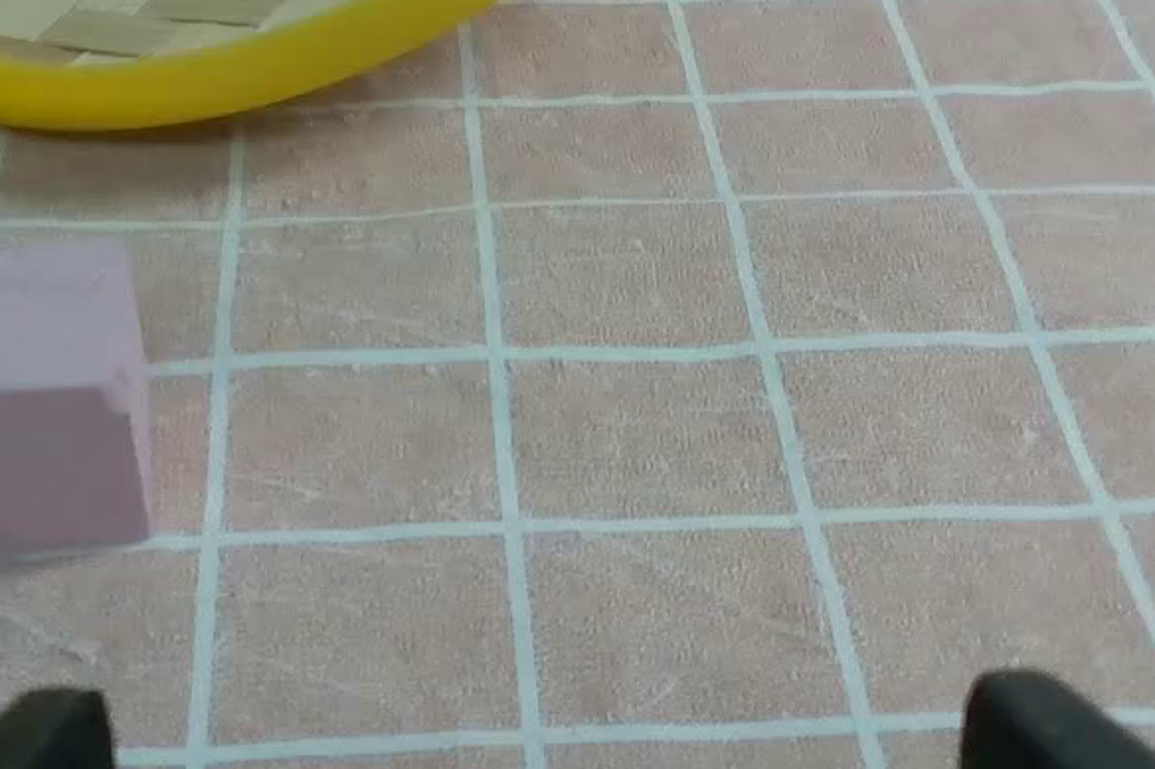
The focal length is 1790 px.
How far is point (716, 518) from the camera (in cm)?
28.5
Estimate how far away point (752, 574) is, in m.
0.28
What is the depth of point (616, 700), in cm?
26.0
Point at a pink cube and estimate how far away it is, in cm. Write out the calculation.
Pixel: (22, 372)
Opposite edges: (8, 249), (35, 550)
Span in pixels = √((35 − 8)² + (550 − 249)²) = 302 px
Actual span ≈ 4.7 cm
Depth = focal length × actual span ÷ span in pixels = 1790 × 4.7 ÷ 302 = 27.9 cm
